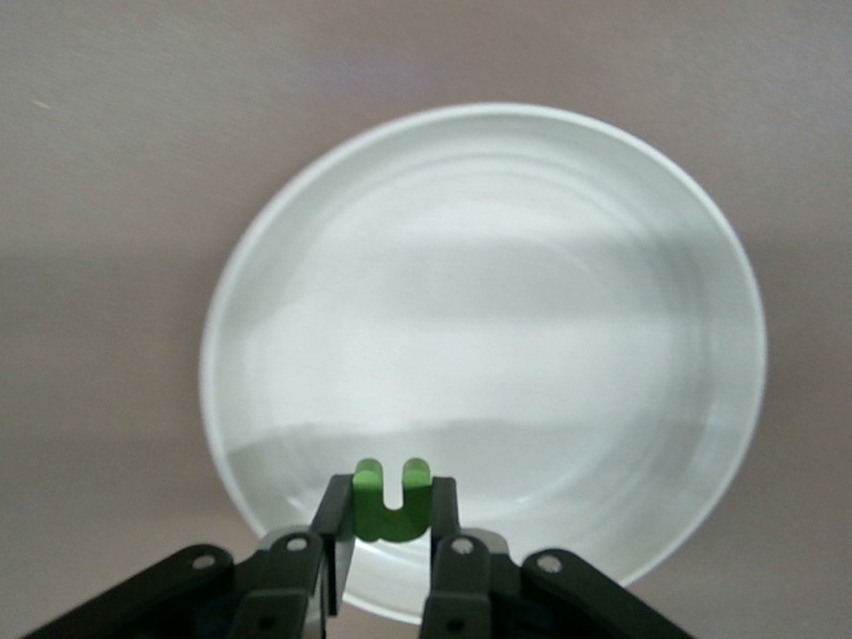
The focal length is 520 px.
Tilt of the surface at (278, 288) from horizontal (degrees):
36
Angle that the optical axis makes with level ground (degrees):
75
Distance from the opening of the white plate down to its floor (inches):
0.8
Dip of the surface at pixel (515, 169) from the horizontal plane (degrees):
30
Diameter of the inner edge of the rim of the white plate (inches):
7.3
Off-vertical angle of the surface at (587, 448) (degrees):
85
